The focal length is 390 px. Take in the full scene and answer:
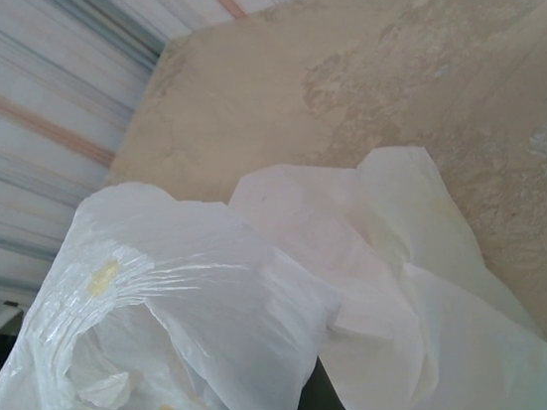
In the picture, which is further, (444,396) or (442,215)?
(442,215)

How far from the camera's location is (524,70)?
31.5cm

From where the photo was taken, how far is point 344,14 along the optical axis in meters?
0.489

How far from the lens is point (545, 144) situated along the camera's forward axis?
0.932 feet

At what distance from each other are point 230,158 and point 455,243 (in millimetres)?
330

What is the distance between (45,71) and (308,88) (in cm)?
54.2

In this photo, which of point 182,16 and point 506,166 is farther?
point 182,16

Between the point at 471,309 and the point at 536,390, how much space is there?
54 millimetres

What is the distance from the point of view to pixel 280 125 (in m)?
0.490

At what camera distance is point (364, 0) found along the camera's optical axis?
1.558 feet

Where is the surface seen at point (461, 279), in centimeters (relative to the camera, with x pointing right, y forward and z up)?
(12.6, 25.8, -5.0)

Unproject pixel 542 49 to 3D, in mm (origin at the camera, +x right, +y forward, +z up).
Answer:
(218, 312, 126)

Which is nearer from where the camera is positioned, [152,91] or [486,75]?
[486,75]

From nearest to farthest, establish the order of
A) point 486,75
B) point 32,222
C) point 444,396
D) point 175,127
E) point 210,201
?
point 444,396 < point 486,75 < point 210,201 < point 175,127 < point 32,222

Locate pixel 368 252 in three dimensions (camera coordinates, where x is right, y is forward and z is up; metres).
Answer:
(0.071, 0.289, -0.036)

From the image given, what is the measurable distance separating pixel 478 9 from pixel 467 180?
176mm

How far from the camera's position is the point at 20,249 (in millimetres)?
745

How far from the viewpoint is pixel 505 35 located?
0.338 meters

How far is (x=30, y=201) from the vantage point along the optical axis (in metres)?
0.745

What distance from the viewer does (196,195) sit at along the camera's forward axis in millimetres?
550

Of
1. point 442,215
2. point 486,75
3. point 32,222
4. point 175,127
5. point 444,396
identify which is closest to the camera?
point 444,396

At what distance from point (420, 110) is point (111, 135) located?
0.673m

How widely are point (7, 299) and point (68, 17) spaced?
54.6cm
